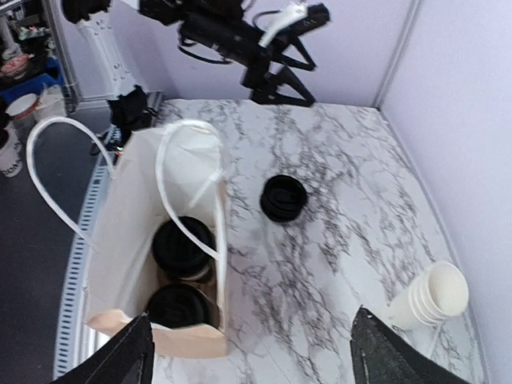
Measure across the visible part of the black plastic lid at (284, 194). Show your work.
Real size ≈ 9.6 cm
Edge pixels: (272, 220), (293, 178)
Size in pixels = √((293 - 272)² + (220 - 178)²) = 47 px
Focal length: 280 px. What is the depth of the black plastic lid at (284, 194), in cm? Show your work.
Distance = focal length × real size / size in pixels = 280 × 9.6 / 47 = 57.2 cm
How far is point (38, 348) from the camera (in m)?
0.34
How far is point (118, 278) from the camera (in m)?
0.22
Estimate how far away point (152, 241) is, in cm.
35.9
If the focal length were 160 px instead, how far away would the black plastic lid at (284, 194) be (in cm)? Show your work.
Distance = focal length × real size / size in pixels = 160 × 9.6 / 47 = 32.7 cm
